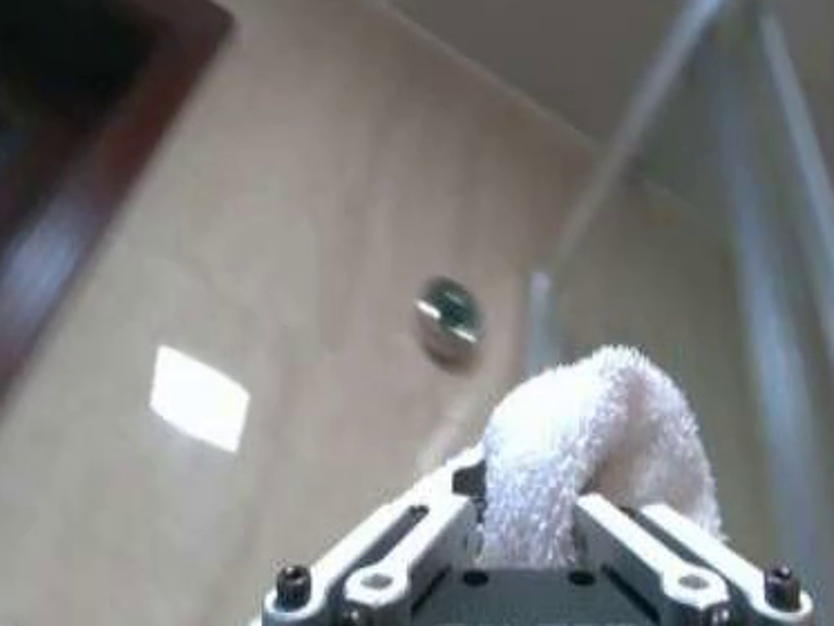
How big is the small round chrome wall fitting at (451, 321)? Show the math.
Real size ~ 8.2 cm
Edge pixels: (419, 321), (481, 321)
Size in the image = 481 - 419 = 62 px
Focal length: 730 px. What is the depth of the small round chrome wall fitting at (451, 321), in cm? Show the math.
Depth = focal length * real size / size in the image = 730 * 8.2 / 62 = 96.5 cm
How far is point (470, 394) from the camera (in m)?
0.914
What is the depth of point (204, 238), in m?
0.851
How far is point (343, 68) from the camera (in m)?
1.120
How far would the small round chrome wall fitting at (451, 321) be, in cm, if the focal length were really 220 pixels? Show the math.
Depth = focal length * real size / size in the image = 220 * 8.2 / 62 = 29.1 cm
